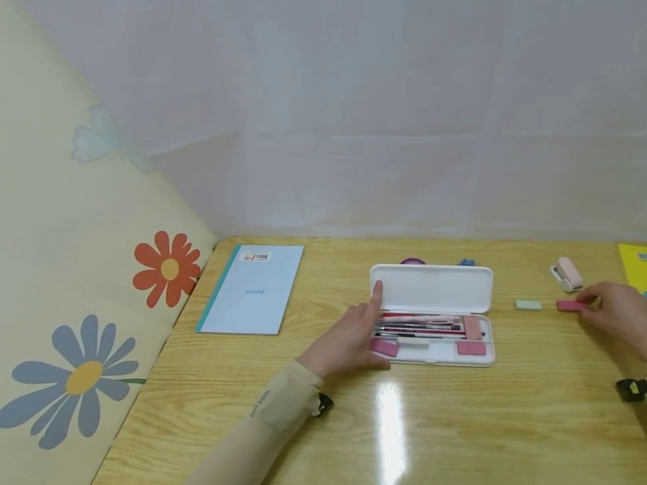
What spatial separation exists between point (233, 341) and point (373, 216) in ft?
1.15

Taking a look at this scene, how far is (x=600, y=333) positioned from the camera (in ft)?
1.42

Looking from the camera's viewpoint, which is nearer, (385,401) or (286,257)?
(385,401)

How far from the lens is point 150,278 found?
591mm

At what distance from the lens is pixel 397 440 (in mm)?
444

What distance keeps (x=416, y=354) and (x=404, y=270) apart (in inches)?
5.85

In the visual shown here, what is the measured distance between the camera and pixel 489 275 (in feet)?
1.64

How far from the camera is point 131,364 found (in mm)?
548

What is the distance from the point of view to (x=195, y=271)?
27.47 inches

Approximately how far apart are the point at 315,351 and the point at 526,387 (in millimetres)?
323

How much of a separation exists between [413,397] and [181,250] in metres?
0.49

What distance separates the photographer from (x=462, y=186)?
55.7cm

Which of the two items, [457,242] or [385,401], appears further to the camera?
[457,242]

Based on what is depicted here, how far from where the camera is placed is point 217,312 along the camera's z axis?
2.057ft

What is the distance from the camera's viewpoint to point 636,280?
1.618 ft

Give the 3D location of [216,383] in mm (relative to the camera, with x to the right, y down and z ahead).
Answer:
(-158, 237, 544)

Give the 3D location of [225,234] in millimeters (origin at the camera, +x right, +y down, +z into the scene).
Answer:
(-198, -18, 744)

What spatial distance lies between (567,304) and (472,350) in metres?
0.20

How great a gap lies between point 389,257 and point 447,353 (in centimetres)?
24.0

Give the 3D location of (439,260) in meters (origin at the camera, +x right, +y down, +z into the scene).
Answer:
(0.234, 0.040, 0.632)
